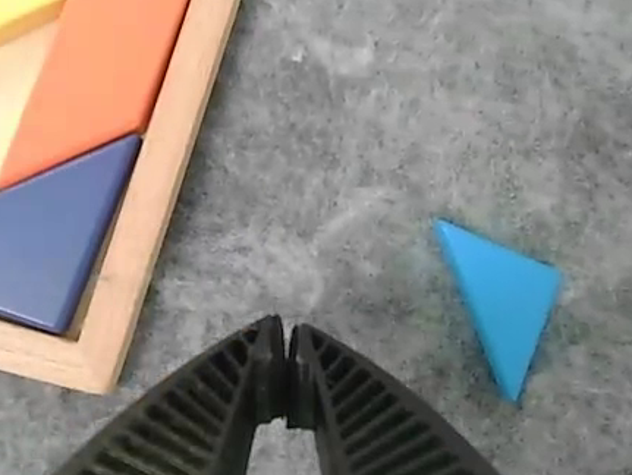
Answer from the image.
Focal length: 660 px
In camera coordinates, the light blue triangle seen at <502, 301> has a depth of one hundred sixty-two millimetres.
For the spot at pixel <616, 365> versus the spot at pixel <354, 411>, closer to the camera is the spot at pixel <354, 411>.
The light blue triangle seen at <502, 301> and the spot at pixel <447, 185> sit about thirty-three millimetres from each other.
The spot at pixel <150, 471> appears at a camera distance of eighty-eight millimetres.
The distance of the spot at pixel <616, 365> from the spot at pixel <606, 97> is about seventy-one millimetres.
Measured from the camera, the spot at pixel <197, 123> is one hundred fifty-eight millimetres away.
